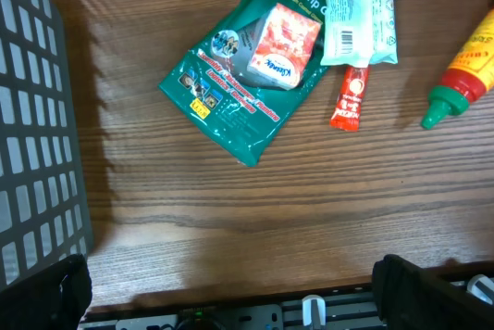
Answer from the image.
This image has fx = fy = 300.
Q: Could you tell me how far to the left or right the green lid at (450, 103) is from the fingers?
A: 22.8 cm right
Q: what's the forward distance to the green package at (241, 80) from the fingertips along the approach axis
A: about 26.2 cm
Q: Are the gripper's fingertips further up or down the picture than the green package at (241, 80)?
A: down
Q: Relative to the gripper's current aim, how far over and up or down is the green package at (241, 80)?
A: 0.7 cm right, 1.0 cm up
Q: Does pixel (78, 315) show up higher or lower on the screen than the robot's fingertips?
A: lower
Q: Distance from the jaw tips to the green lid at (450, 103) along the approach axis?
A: about 24.2 cm
